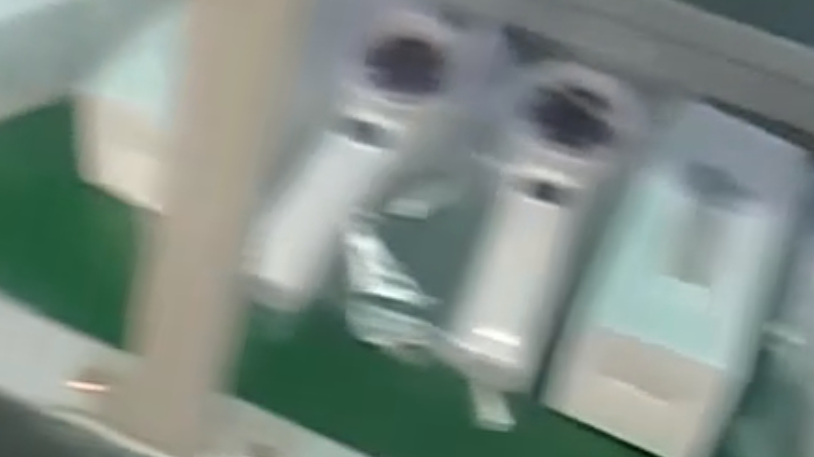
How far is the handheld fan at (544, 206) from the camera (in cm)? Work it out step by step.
Endpoints: (597, 70), (465, 374)
True size: about 14.6 cm
Size in the image = sqrt((597 - 465)^2 + (374 - 70)^2) = 331 px
Focal length: about 1220 px
Distance from the camera = focal length * true size / size in the image = 1220 * 14.6 / 331 = 53.8 cm
